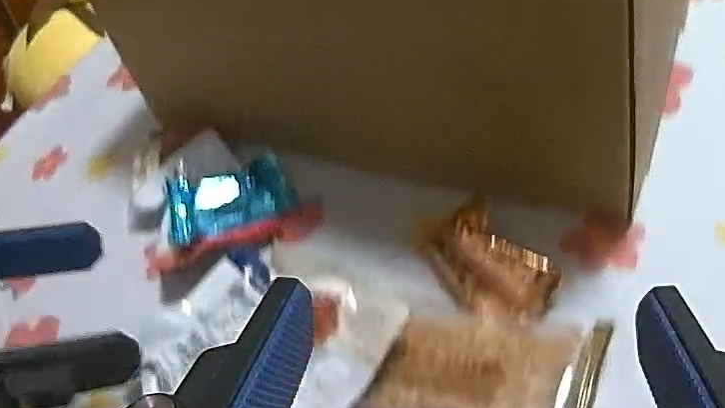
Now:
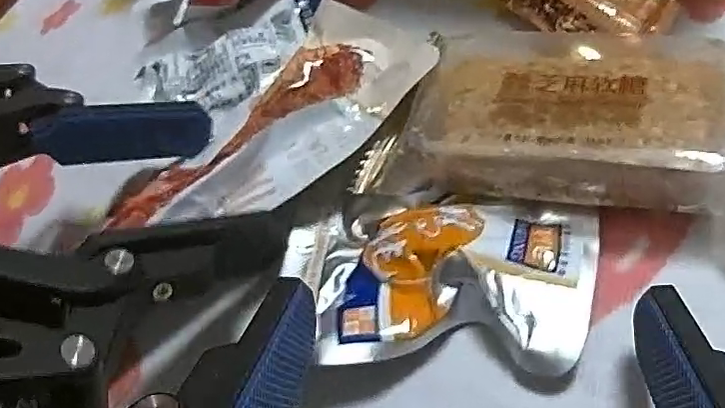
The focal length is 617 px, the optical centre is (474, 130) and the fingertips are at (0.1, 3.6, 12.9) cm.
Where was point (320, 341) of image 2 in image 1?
out of view
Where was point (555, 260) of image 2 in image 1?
out of view
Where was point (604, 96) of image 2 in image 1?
[471, 375]
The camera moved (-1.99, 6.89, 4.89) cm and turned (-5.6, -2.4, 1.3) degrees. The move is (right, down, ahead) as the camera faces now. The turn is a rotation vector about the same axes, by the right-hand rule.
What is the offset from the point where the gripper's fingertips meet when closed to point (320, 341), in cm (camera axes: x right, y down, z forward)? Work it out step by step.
Same point in image 1: out of view, so can't triangulate
Depth ≈ 12.8 cm
Right of the camera ≈ -3.4 cm
Down from the camera ≈ 4.7 cm
Offset = (right, down, depth) - fingertips = (-3.4, 4.7, 12.8) - (0.1, 3.6, 12.9) = (-3.5, 1.1, -0.1) cm
Between the fingers? maybe
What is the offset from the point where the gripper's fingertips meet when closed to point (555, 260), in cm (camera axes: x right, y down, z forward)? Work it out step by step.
Same point in image 1: out of view, so can't triangulate
Depth ≈ 13.2 cm
Right of the camera = (x - centre x) * depth / focal length = (555 - 474) * 13.2 / 617 = 1.7 cm
Down from the camera = (y - centre y) * depth / focal length = (260 - 130) * 13.2 / 617 = 2.8 cm
Offset = (right, down, depth) - fingertips = (1.7, 2.8, 13.2) - (0.1, 3.6, 12.9) = (1.6, -0.8, 0.3) cm
Between the fingers? yes
